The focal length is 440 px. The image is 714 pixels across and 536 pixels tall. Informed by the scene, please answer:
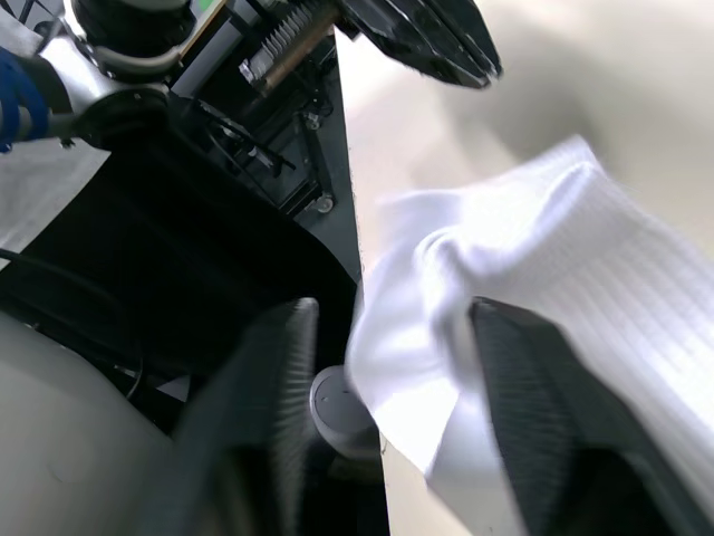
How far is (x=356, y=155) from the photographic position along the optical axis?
308mm

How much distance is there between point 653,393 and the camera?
0.102 meters

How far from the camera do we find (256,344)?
0.075 metres

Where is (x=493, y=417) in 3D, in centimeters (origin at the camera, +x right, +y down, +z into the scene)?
(2.6, 2.8, 8.2)

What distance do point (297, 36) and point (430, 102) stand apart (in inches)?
5.49

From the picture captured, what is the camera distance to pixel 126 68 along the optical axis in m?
0.262

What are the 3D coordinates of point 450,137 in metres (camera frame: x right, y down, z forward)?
(0.053, -0.072, 0.244)

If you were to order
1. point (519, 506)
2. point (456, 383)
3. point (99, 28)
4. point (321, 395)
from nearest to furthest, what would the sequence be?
point (519, 506)
point (456, 383)
point (99, 28)
point (321, 395)

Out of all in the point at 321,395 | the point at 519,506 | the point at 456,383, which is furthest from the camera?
the point at 321,395

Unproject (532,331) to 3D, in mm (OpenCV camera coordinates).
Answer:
(30, 11, 74)

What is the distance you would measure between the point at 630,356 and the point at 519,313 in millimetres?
47

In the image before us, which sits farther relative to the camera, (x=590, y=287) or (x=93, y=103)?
(x=93, y=103)

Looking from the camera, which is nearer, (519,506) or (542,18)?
(519,506)

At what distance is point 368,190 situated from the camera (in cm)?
27.4

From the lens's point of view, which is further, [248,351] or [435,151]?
[435,151]

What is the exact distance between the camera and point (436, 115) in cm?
26.4

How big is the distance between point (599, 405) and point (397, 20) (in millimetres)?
113

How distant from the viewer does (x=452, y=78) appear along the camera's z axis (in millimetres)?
124

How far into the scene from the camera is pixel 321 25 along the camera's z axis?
0.514 feet

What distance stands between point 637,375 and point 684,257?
0.035 metres

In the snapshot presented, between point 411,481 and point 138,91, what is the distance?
0.284 m

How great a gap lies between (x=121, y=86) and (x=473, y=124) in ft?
0.721

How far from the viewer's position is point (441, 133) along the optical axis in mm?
252
